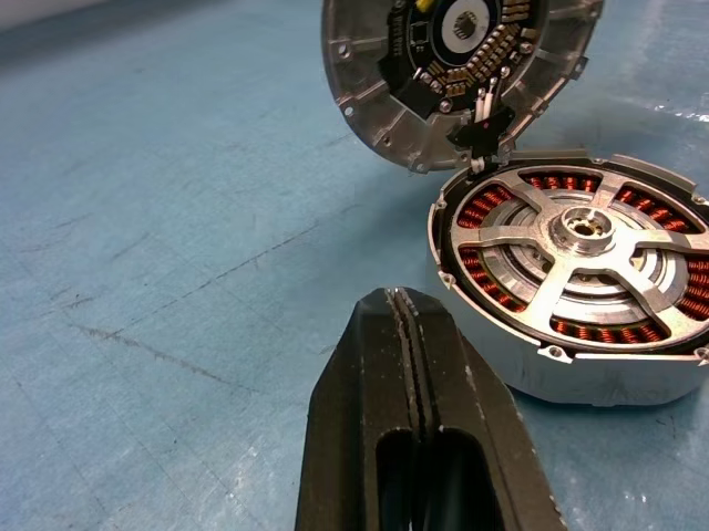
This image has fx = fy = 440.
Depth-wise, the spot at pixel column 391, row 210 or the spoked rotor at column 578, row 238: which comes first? The spoked rotor at column 578, row 238
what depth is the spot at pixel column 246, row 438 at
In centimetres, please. 13 centimetres
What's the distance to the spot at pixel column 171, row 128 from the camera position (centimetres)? 27 centimetres
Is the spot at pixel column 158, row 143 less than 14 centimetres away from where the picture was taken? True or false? False
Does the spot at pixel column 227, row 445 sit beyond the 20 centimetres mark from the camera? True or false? False
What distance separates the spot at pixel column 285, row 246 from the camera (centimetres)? 19 centimetres
